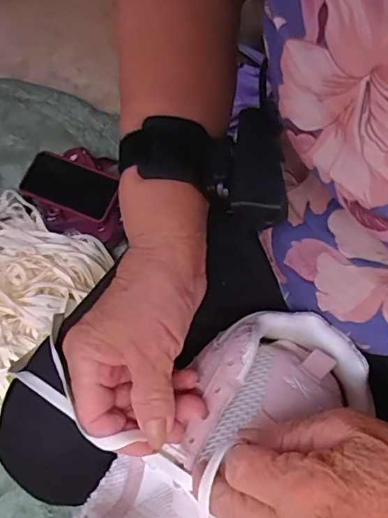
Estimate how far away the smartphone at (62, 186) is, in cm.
82.1
